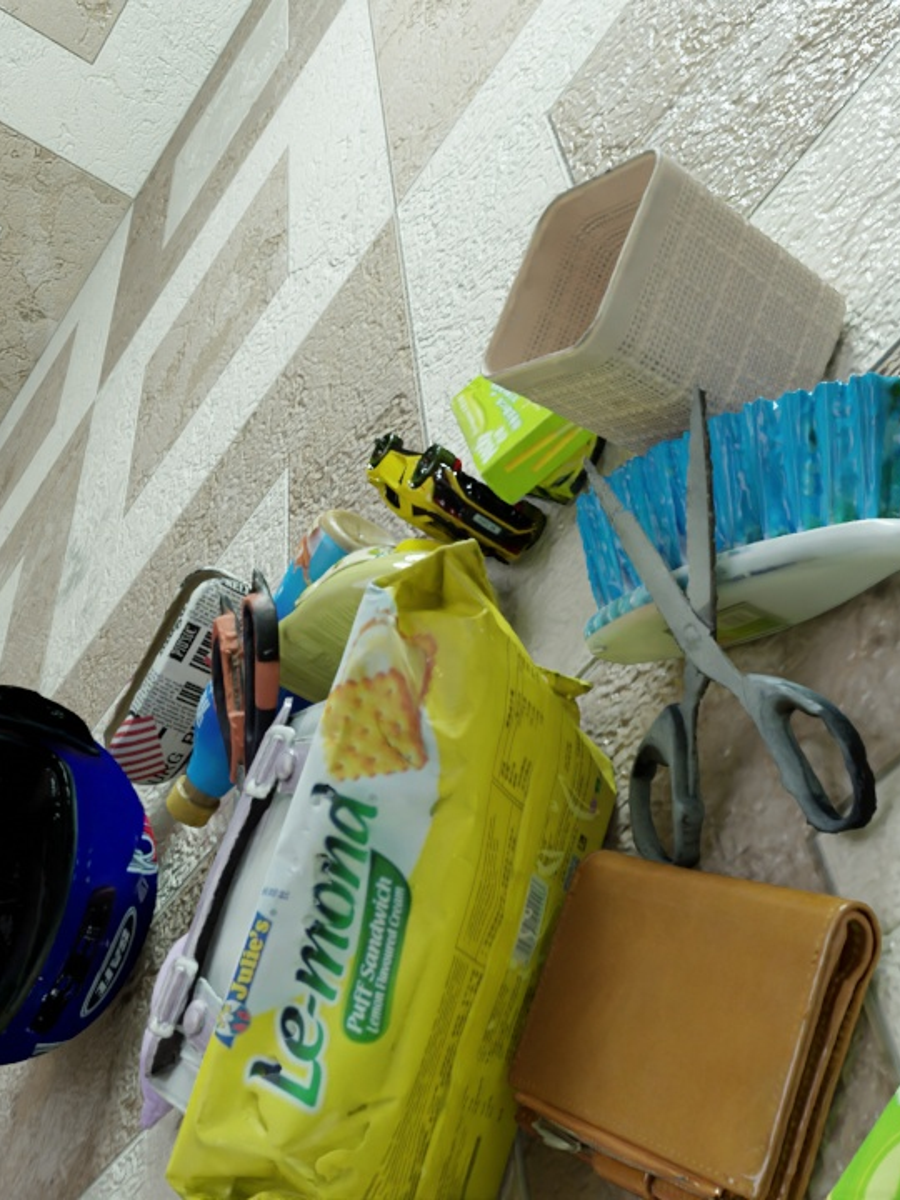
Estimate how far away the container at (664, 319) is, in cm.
62.7
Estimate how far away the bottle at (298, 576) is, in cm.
91.9
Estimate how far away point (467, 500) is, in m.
0.79
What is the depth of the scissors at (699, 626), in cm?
53.5
